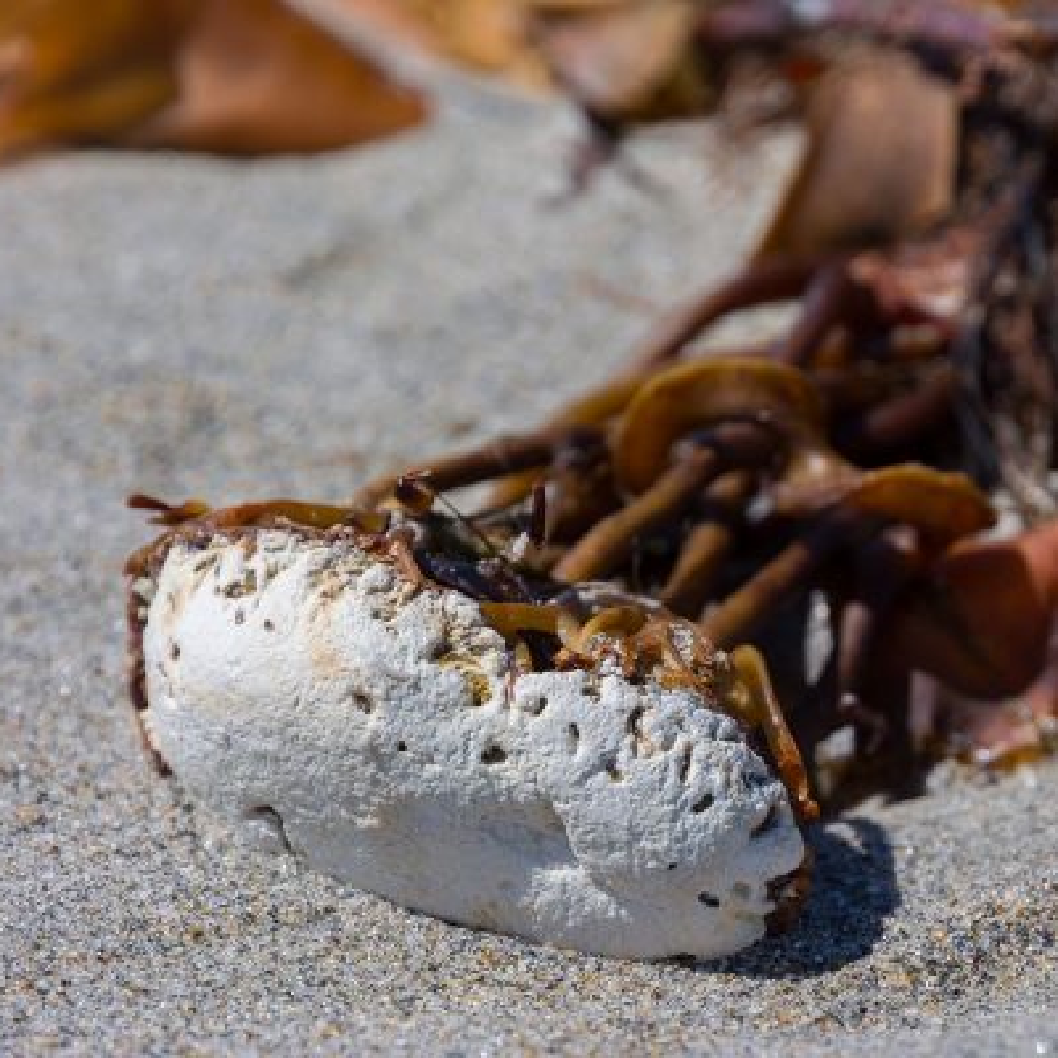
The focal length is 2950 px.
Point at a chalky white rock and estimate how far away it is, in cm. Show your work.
Pixel: (453, 757)
Opposite edges: (141, 614), (781, 890)
Span in the image = √((781 − 141)² + (890 − 614)²) = 697 px
True span ≈ 11.0 cm
Distance = focal length × true span / span in the image = 2950 × 11.0 / 697 = 46.6 cm
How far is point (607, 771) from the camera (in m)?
0.461
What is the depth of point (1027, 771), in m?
0.556
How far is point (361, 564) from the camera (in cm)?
47.1
